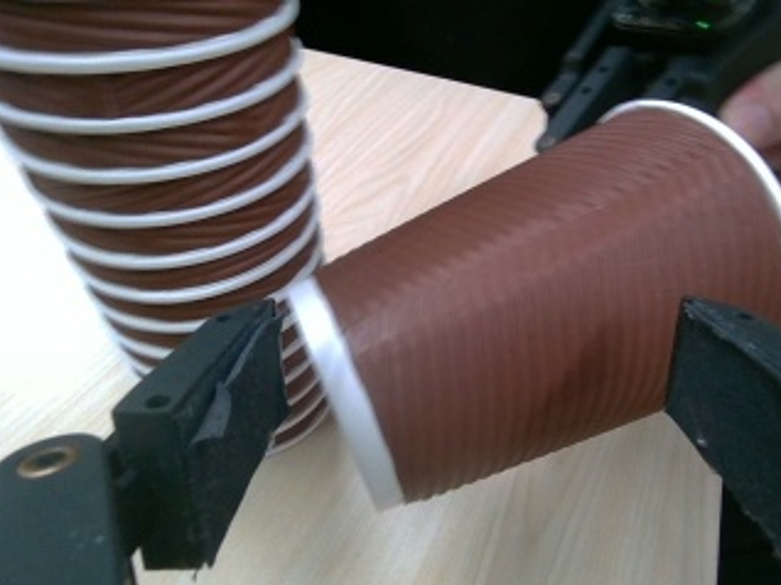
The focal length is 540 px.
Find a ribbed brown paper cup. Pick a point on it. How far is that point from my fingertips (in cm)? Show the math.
Where the fingertips would meet: at (470, 330), depth ≈ 11.4 cm
Ribbed brown paper cup: at (485, 325), depth ≈ 12.5 cm
Ahead = object depth − fingertip depth = 12.5 − 11.4 = 1.1 cm
Right of the fingertips ≈ 0.4 cm
Down from the fingertips ≈ 0.0 cm
Distance = √(ahead² + right² + down²) = √(1.1² + 0.4² + 0.0²) = 1.2 cm
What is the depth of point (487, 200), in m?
0.14
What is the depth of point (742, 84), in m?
0.17
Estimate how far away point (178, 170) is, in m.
0.14
